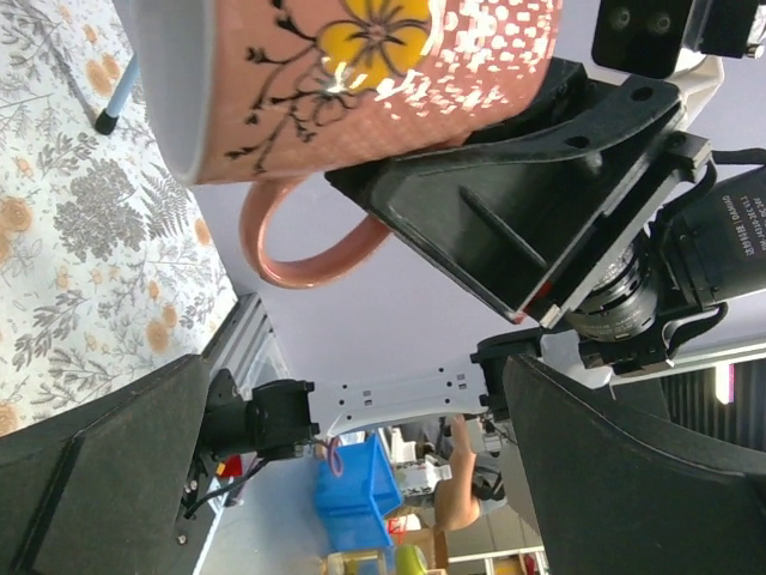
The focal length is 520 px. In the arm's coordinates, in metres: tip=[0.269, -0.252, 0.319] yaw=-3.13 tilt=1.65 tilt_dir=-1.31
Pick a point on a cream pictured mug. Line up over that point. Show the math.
Cream pictured mug: at (329, 84)
Where the gripper would land: left of the picture
Error right in the picture ~ -0.074 m (measured in the arm's xy plane; from this camera angle, the point appears right of the landing spot)
Error up in the picture ~ -0.003 m
Picture right, in the arm's axes = (cos(yaw), sin(yaw)) = (cos(-3.13), sin(-3.13)) = (-1.000, -0.012)
Picture up, in the arm's axes = (-sin(yaw), cos(yaw)) = (0.012, -1.000)
Move = error right * picture right + error up * picture up = -0.074 * (-1.000, -0.012) + (-0.003) * (0.012, -1.000) = (0.074, 0.004) m
Goal = tip + move = (0.269, -0.252) + (0.074, 0.004) = (0.343, -0.248) m
Distance to move = sqrt(0.074**2 + 0.004**2) = 0.074 m
Lined up before moving (within 0.02 m)? 0.074 >= 0.02, so no
